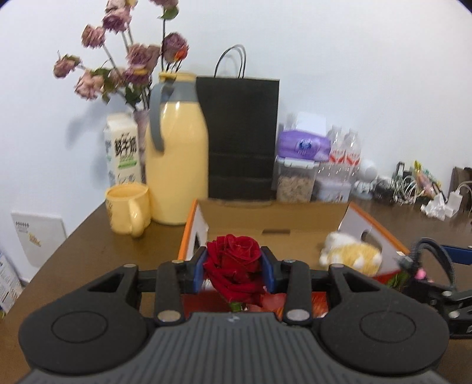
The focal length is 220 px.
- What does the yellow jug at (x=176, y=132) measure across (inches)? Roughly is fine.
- around 5 inches
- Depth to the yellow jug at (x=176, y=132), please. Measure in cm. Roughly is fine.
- around 39 centimeters
